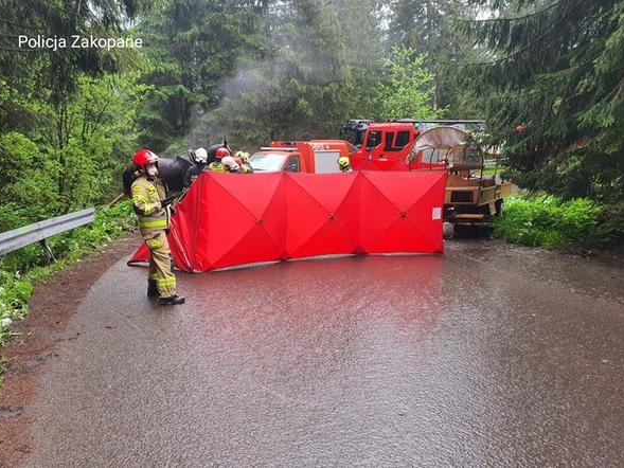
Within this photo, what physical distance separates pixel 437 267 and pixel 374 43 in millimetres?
36003

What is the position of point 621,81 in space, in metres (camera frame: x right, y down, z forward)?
(3.97, -1.96, 6.53)

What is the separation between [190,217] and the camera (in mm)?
8207

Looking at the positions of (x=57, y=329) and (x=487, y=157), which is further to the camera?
(x=487, y=157)

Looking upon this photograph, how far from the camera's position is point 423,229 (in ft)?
30.6

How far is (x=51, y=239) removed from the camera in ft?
31.8

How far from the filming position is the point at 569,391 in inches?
150

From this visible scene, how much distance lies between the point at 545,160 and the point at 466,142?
105 inches

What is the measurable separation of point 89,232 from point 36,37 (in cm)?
423

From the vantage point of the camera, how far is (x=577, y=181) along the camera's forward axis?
8294 mm

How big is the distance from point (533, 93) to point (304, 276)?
5049 mm

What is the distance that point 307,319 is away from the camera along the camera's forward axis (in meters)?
5.68

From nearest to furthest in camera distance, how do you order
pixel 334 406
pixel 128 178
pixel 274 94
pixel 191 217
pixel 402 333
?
pixel 334 406, pixel 402 333, pixel 128 178, pixel 191 217, pixel 274 94

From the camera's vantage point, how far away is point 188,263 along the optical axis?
26.1 feet

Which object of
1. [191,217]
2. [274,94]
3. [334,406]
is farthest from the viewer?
[274,94]

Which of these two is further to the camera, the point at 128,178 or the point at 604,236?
the point at 604,236

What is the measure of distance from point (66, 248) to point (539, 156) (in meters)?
9.00

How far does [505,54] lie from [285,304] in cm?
708

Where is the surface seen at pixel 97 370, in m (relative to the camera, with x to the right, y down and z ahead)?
(-1.80, 1.14, 4.34)

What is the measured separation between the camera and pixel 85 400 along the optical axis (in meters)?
3.80

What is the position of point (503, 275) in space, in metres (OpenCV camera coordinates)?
(2.87, 0.63, 7.65)

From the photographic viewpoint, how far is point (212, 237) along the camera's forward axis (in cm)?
807
